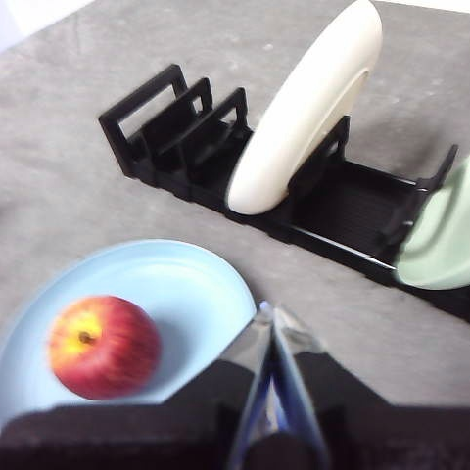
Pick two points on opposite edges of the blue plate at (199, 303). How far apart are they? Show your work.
Actual span ~ 19.9 cm
Edge pixels: (3, 345), (254, 304)
Span in the image = sqrt((254 - 3)**2 + (345 - 304)**2) = 254 px
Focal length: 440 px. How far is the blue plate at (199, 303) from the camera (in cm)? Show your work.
Depth = focal length * actual span / span in the image = 440 * 19.9 / 254 = 34.5 cm
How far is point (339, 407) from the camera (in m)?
0.066
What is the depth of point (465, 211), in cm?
37.8
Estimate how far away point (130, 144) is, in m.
0.476
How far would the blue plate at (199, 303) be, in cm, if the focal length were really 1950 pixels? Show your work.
Depth = focal length * actual span / span in the image = 1950 * 19.9 / 254 = 152.8 cm
